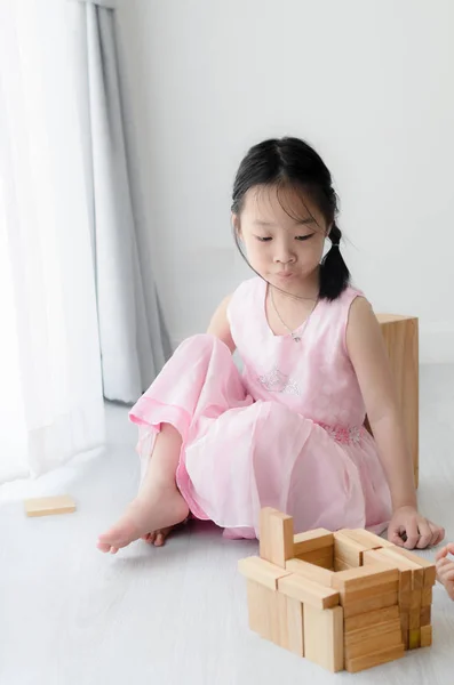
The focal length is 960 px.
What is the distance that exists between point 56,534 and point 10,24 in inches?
42.1

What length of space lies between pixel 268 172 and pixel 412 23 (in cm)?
175

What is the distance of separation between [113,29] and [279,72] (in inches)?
26.0

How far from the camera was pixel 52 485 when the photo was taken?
2002 millimetres

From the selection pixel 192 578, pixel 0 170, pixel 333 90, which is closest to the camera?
pixel 192 578

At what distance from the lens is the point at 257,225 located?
5.11 ft

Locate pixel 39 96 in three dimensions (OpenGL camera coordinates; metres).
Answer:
(-0.42, 0.55, -2.15)

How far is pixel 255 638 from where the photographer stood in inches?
48.7

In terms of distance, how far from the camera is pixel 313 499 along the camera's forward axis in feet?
5.14

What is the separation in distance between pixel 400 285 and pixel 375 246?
0.53 feet

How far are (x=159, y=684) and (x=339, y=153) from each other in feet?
7.68

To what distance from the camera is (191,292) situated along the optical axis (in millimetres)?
3344

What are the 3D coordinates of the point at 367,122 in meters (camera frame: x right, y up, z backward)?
(0.46, 0.72, -3.15)

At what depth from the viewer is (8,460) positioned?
203 cm

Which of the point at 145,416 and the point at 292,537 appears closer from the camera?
the point at 292,537

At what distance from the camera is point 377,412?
1.59 m

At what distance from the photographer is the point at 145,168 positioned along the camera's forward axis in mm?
3273

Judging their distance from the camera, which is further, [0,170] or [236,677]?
[0,170]

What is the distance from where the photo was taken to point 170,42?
10.4ft

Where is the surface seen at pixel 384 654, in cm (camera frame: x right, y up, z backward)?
(19, -38, -116)

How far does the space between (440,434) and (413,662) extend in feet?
3.73

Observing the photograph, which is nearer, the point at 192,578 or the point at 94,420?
the point at 192,578

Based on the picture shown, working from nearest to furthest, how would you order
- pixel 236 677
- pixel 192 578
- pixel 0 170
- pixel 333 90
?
pixel 236 677
pixel 192 578
pixel 0 170
pixel 333 90
